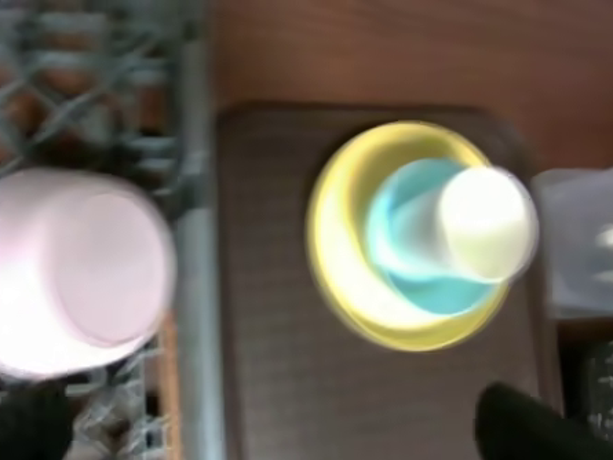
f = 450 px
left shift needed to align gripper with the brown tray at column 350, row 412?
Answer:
no
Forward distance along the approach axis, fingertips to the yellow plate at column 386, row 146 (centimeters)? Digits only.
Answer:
30.2
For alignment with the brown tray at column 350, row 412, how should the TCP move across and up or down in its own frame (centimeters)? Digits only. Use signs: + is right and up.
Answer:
6.5, -20.3
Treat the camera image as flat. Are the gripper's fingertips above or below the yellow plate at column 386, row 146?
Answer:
below
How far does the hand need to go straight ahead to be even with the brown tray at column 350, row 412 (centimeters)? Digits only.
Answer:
19.3
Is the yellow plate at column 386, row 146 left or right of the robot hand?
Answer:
right
